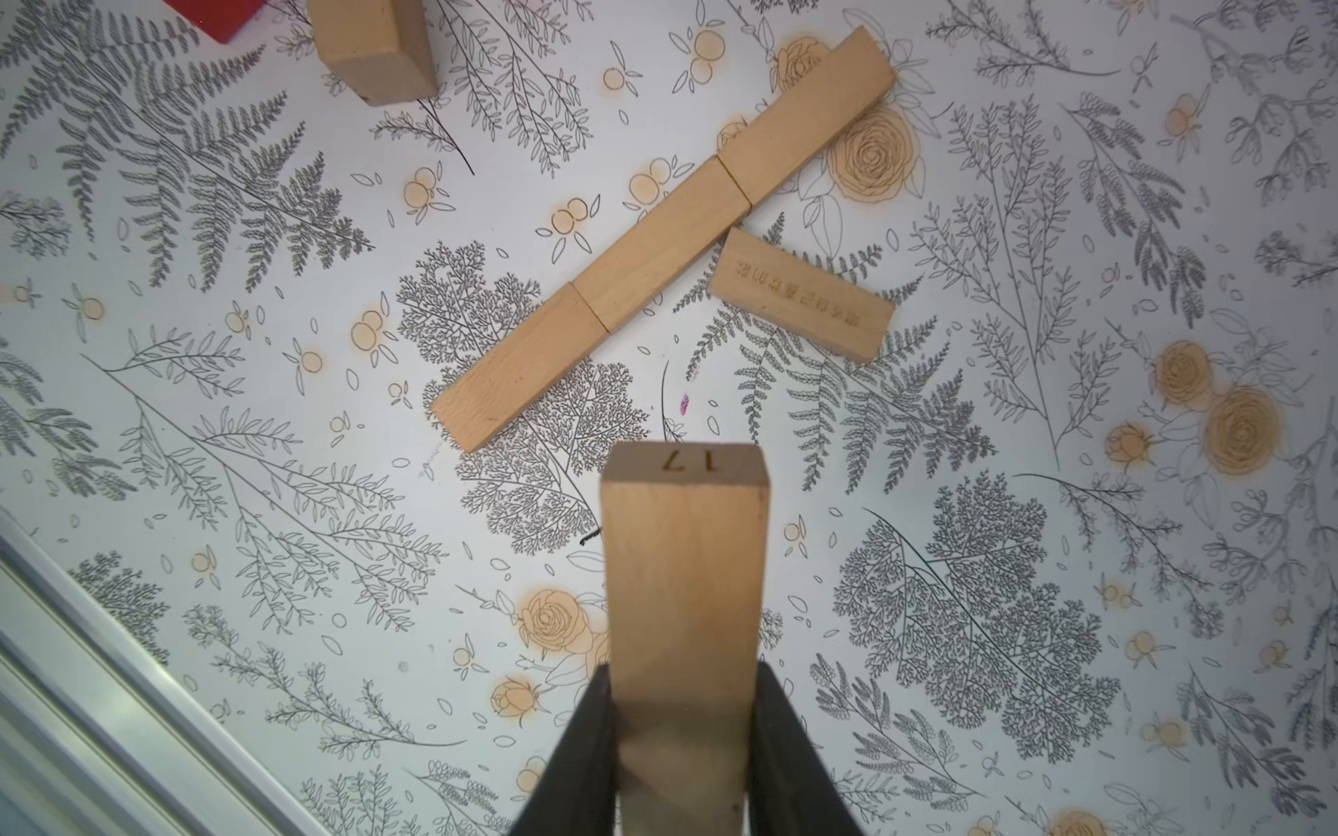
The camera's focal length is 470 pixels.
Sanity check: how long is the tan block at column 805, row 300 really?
~0.075 m
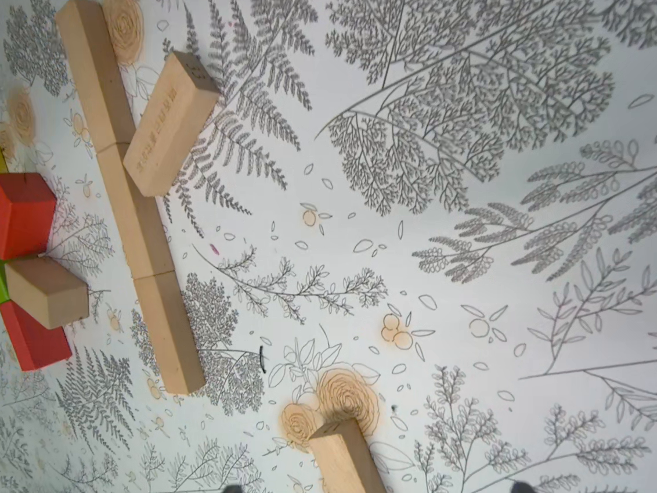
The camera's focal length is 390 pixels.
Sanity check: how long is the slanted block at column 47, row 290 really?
~0.069 m
